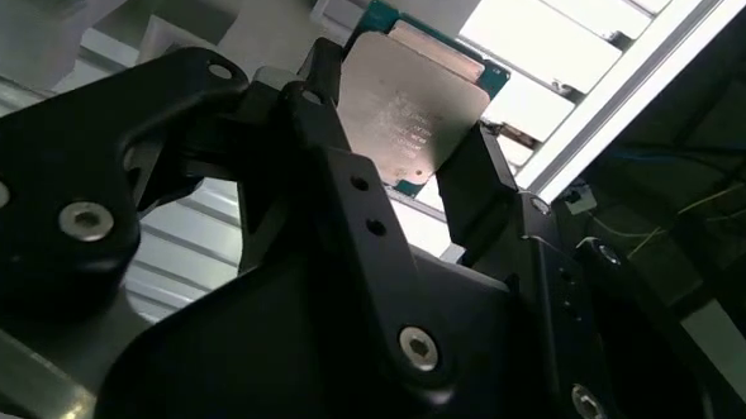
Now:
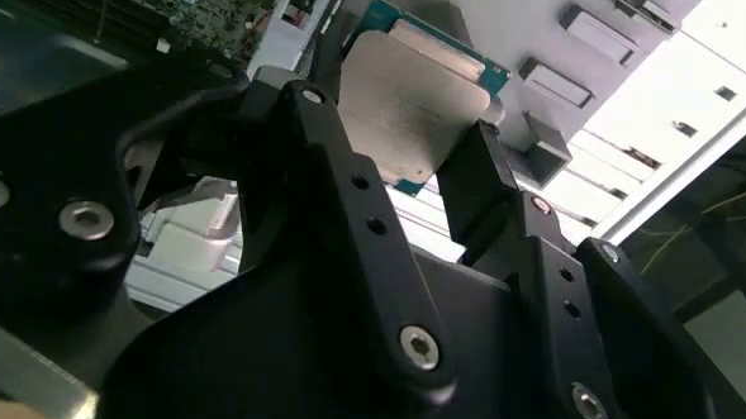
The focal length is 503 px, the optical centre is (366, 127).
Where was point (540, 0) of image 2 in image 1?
out of view
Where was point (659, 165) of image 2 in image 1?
[539, 144]
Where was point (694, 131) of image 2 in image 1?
[582, 95]
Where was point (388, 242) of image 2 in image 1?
on the gripper
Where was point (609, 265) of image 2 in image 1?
on the gripper
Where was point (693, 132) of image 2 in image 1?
[581, 97]
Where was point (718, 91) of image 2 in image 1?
[610, 39]
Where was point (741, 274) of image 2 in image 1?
[719, 280]
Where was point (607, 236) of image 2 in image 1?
hidden
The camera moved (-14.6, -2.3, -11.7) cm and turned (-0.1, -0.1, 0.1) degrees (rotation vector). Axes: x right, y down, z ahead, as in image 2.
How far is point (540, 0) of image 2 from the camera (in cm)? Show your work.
Same point in image 1: out of view, so can't triangulate
Depth by eye ≈ 35.5 cm
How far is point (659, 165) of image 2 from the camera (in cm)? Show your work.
Same point in image 1: (539, 144)
Lens distortion: small
Without the rotation = (539, 144) rotated by (0.1, 0.1, -0.1) degrees = (540, 143)
Disparity in x = 540 − 659 = -119 px
Pixels from centre = 540 − 366 = 174 px
Depth = (focal length × move right − pixels from centre × move ahead) ÷ disparity = (503 × (-14.6) − 174 × (-11.7)) ÷ (-119) = (-7343.8 − (-2035.8)) ÷ (-119) = -5308 ÷ (-119) = 44.6 cm
